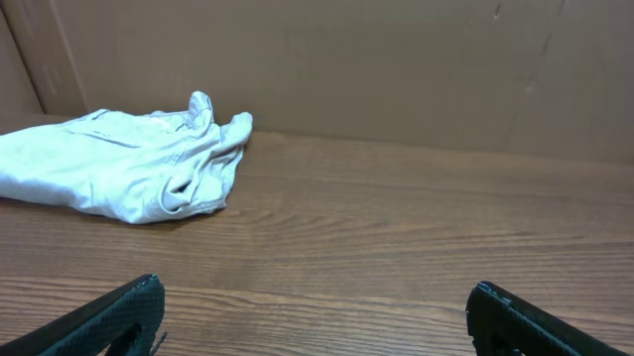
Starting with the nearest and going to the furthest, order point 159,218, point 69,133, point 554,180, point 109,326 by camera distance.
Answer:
point 109,326 → point 159,218 → point 69,133 → point 554,180

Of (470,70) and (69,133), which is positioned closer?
(69,133)

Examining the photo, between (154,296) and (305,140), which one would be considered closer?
(154,296)

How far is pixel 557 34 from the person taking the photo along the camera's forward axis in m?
0.516

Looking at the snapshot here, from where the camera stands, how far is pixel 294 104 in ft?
1.941

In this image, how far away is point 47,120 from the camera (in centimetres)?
58.8

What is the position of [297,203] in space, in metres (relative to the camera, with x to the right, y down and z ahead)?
(-0.026, 0.034, 0.424)

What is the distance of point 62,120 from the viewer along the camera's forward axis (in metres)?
0.592

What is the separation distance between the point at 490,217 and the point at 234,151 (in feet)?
1.243

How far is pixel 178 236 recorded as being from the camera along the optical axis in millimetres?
352

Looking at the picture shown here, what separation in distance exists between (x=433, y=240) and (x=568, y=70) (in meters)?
0.425

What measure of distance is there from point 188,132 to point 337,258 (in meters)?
0.301

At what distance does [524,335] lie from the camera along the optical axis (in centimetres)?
7.1

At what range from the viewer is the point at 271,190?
0.445 metres

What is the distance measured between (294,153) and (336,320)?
1.060ft

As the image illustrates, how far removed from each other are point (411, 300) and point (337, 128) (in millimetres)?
379

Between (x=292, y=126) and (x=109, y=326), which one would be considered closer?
(x=109, y=326)

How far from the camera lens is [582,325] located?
292 millimetres

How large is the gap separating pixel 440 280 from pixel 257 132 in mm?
420

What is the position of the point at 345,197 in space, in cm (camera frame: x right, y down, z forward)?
(4.0, 2.7, 44.6)

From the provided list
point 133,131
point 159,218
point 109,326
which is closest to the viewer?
point 109,326

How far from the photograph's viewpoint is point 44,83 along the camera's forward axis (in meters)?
0.593

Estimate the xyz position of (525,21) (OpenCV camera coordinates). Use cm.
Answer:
(33.3, -25.0, 50.8)
